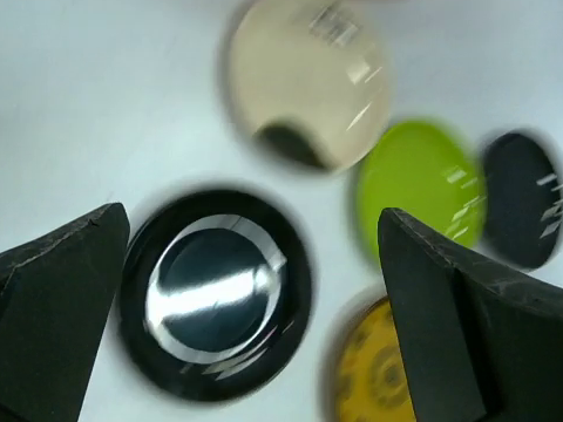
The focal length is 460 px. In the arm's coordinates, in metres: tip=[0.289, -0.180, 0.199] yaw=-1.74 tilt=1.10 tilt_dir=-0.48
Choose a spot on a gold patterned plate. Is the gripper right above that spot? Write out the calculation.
Gold patterned plate: at (373, 409)
Going straight down, the gripper lands at: (122, 221)
Offset right in the picture ~ 0.215 m
Offset up in the picture ~ -0.158 m
Picture right, in the arm's axes = (cos(yaw), sin(yaw)) = (cos(-1.74), sin(-1.74)) = (-0.168, -0.986)
Picture up, in the arm's axes = (-sin(yaw), cos(yaw)) = (0.986, -0.168)
Move = offset right * picture right + offset up * picture up = 0.215 * (-0.168, -0.986) + (-0.158) * (0.986, -0.168) = (-0.192, -0.185) m
New position = tip + move = (0.289, -0.180) + (-0.192, -0.185) = (0.097, -0.365) m
Length of the move = sqrt((-0.192)**2 + (-0.185)**2) = 0.267 m
Lined up (within 0.02 m)? 0.267 >= 0.02, so no
